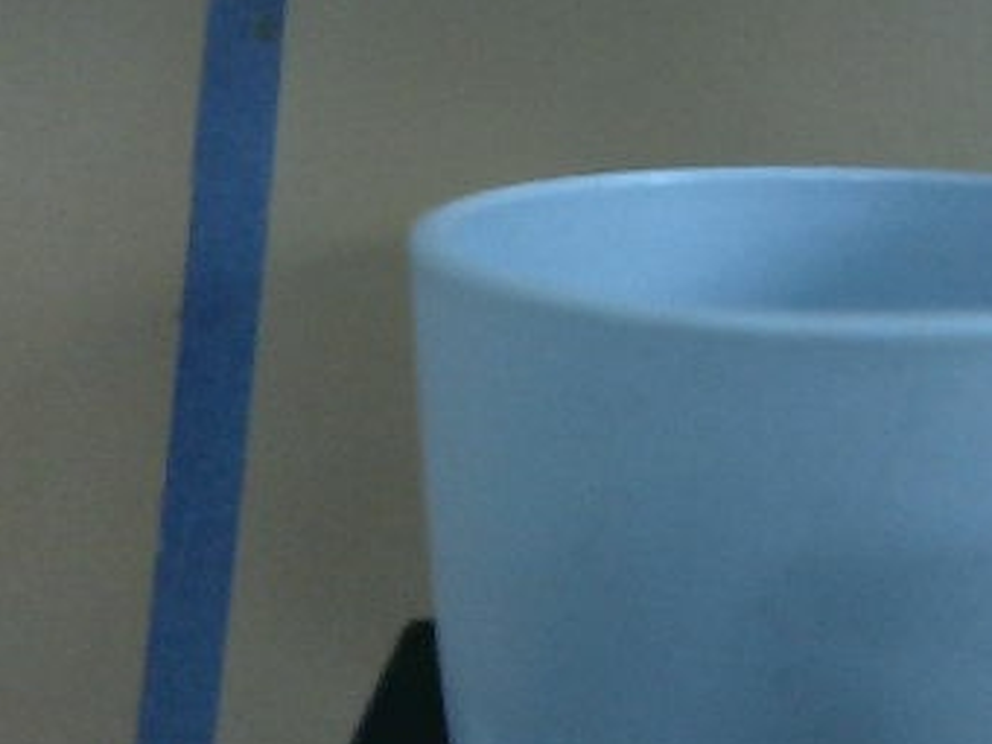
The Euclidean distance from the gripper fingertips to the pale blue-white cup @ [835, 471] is 42 mm.
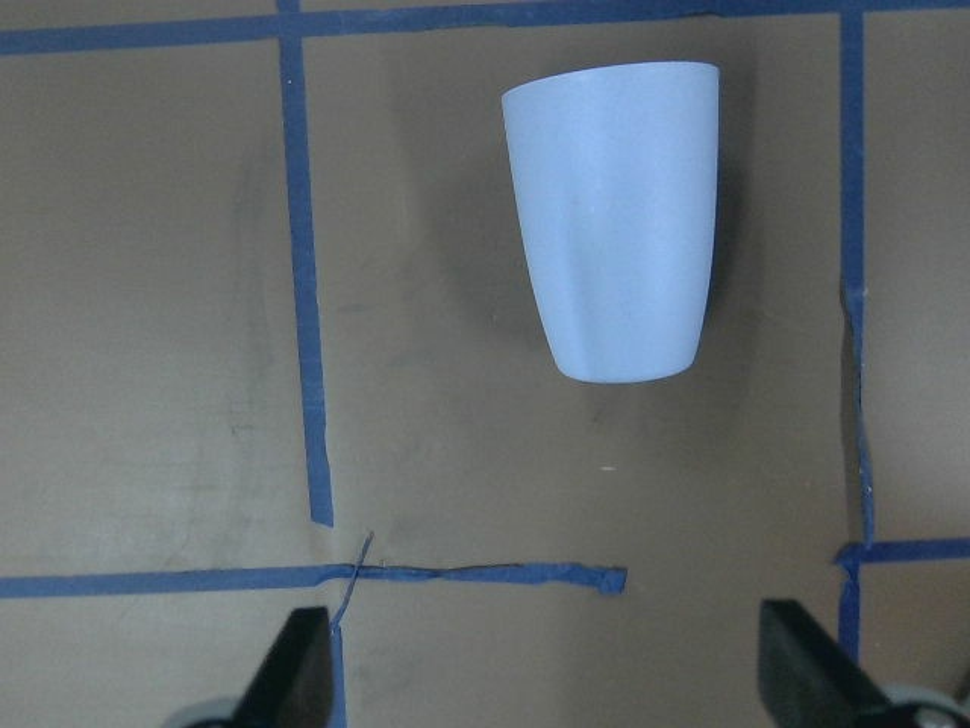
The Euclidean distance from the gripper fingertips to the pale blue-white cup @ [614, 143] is 151 mm.
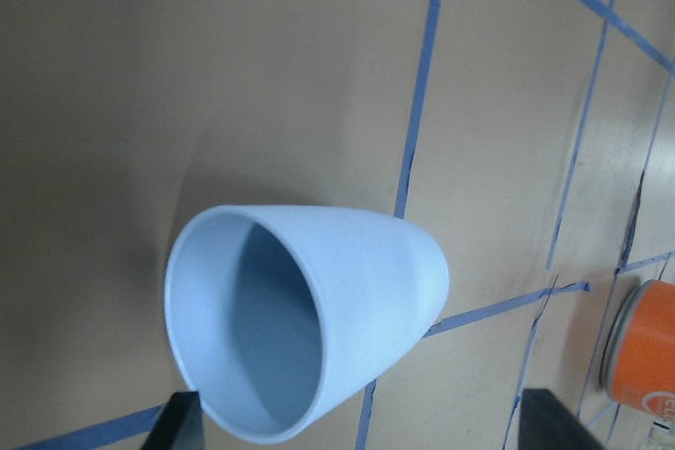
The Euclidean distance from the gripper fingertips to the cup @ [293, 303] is 88 mm.
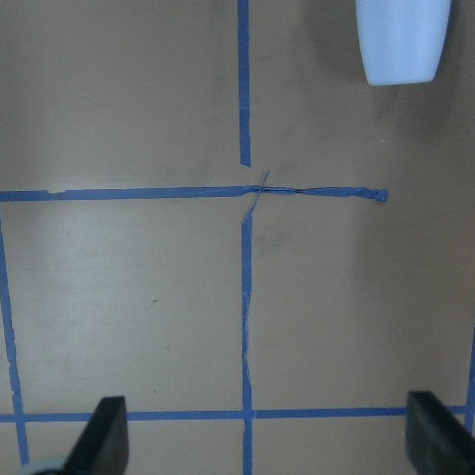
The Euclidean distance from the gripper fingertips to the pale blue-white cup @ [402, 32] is 317 mm.
